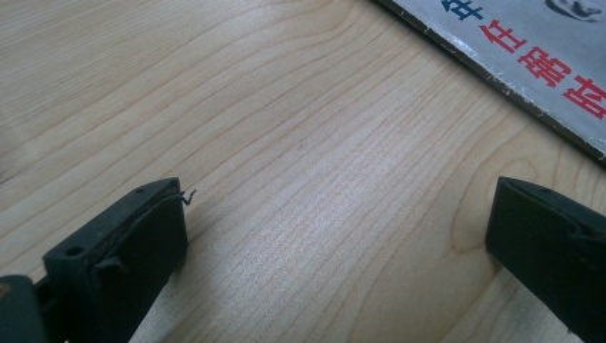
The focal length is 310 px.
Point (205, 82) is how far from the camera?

Around 4.9 in

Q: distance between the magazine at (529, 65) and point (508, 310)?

Around 3.6 in

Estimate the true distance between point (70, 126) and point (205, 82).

Around 2.0 in

